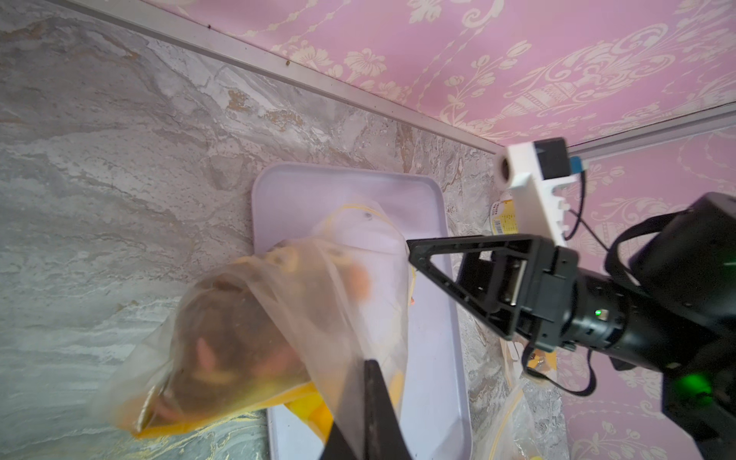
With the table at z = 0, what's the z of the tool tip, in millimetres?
~161mm.
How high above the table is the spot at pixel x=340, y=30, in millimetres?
~47mm.
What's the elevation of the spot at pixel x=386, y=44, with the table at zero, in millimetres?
~57mm.
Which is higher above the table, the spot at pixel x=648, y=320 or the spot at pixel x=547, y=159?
The spot at pixel x=648, y=320.
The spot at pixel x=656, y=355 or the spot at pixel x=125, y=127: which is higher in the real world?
The spot at pixel x=656, y=355.
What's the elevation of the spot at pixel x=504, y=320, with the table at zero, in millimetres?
~155mm.
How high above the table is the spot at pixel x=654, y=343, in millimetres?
~212mm.
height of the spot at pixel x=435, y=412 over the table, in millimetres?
~0mm.
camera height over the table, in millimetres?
~241mm.
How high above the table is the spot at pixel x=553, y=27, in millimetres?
~169mm.
